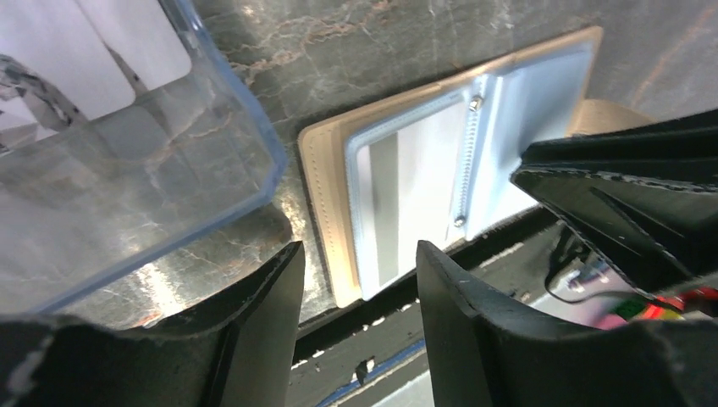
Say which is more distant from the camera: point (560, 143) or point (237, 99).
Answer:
point (560, 143)
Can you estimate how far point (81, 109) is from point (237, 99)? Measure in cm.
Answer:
3.9 cm
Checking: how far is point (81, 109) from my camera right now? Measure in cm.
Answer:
8.1 cm
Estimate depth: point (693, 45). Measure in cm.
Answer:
23.9 cm
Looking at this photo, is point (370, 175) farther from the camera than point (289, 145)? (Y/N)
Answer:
Y
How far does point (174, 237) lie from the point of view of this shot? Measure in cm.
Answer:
12.4 cm
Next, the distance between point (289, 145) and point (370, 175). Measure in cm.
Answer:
3.8 cm
